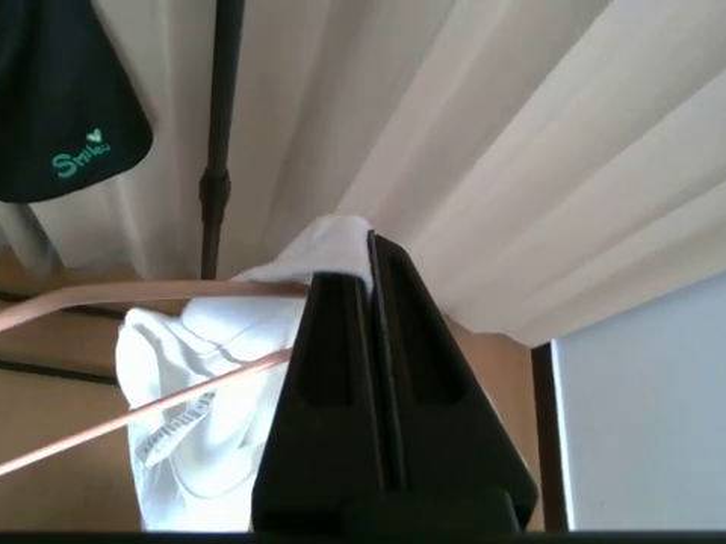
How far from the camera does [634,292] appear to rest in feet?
3.804

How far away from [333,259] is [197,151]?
77.2 cm

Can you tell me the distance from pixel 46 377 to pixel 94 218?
0.402 meters

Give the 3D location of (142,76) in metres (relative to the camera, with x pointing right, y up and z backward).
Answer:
(-0.324, 0.288, -0.701)

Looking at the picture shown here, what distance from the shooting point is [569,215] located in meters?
0.909

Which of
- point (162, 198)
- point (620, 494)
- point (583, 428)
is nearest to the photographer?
point (162, 198)

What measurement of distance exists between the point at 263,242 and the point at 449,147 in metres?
0.562

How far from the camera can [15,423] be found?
3.438 feet

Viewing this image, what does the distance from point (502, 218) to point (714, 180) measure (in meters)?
0.319

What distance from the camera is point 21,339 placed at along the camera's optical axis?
3.669 feet

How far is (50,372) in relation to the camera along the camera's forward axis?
1105mm

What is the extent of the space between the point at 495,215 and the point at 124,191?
68.5cm

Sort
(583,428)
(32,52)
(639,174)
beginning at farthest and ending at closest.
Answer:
1. (583,428)
2. (639,174)
3. (32,52)

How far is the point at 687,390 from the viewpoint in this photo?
3.475 feet

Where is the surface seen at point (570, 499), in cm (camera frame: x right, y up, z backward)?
(52.9, -58.2, -129.6)

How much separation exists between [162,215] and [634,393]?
44.82 inches

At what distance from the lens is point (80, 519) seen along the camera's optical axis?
101.5cm

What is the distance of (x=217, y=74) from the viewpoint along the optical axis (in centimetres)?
37.6

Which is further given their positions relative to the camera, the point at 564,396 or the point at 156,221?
the point at 564,396

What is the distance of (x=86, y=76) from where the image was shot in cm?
57.5

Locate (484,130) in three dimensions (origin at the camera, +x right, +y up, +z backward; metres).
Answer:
(0.169, 0.199, -0.708)

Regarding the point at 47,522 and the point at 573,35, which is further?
the point at 47,522
